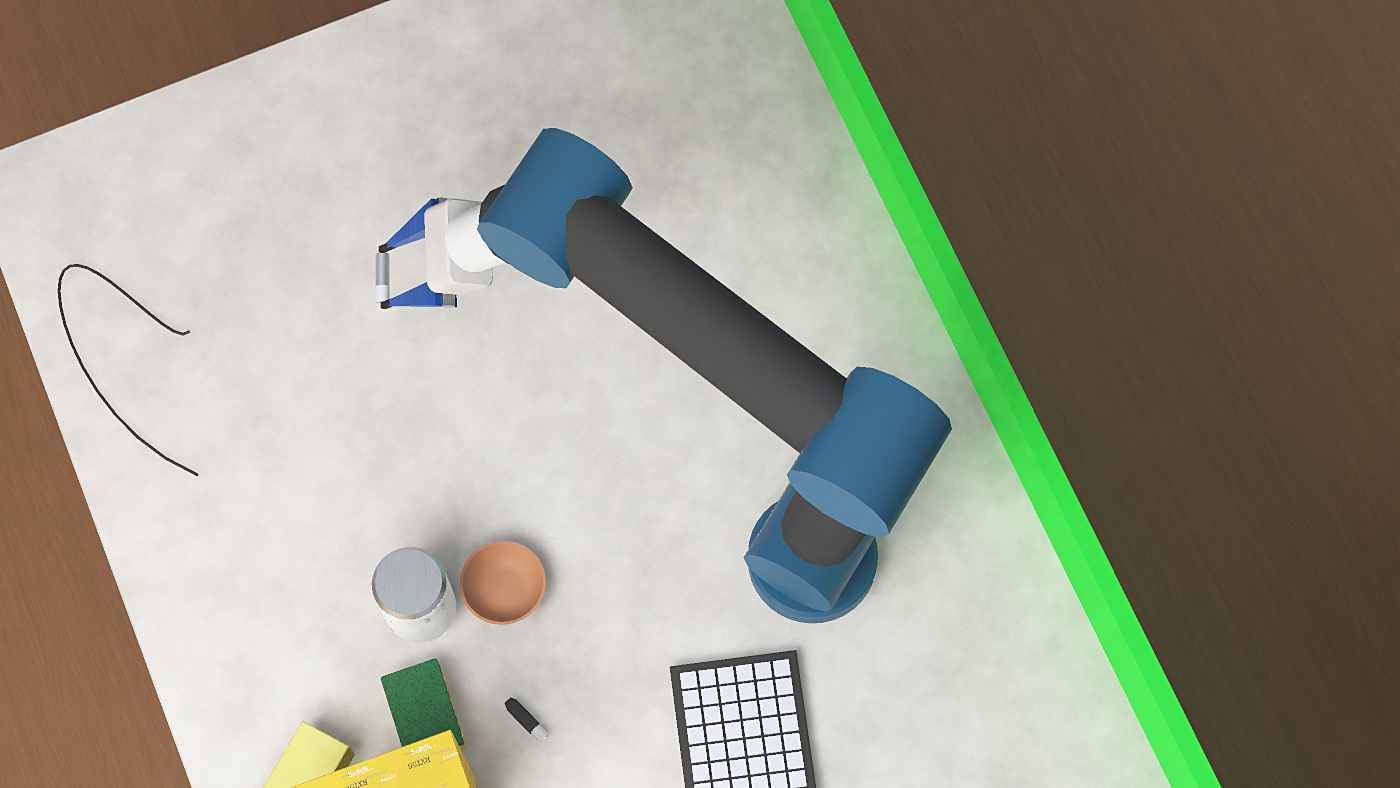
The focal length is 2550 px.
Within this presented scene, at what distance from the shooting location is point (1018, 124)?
3.547 m

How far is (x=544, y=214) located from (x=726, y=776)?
620 mm

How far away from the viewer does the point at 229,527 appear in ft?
8.693

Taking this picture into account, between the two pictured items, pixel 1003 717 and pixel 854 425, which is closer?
pixel 854 425

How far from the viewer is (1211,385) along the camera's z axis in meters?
3.422

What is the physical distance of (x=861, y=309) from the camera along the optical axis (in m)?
2.722

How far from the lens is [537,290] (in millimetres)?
2731

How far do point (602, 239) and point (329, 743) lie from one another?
61.0 cm

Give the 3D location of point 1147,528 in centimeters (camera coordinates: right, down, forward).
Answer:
(59.0, 17.7, 335.9)

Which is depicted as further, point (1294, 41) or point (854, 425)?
point (1294, 41)

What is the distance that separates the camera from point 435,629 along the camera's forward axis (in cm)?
257.4

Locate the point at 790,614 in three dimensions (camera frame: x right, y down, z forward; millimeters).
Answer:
(92, 224, 2589)

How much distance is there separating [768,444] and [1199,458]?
3.050ft

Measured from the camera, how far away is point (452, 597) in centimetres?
257.6

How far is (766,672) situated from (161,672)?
61.7cm

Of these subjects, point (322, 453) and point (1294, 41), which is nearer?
point (322, 453)

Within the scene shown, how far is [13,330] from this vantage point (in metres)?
3.460
